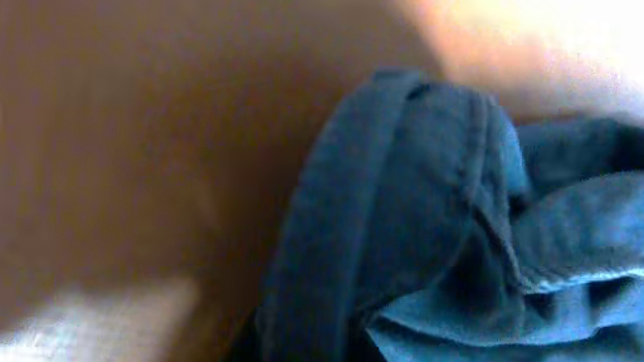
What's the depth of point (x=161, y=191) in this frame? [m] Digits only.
0.089
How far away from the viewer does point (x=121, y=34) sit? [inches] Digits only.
2.9
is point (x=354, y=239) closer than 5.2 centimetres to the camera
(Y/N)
N
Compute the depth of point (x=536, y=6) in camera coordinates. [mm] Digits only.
155
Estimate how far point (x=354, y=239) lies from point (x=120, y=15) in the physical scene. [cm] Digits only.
6.2
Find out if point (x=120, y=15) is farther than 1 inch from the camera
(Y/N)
Y
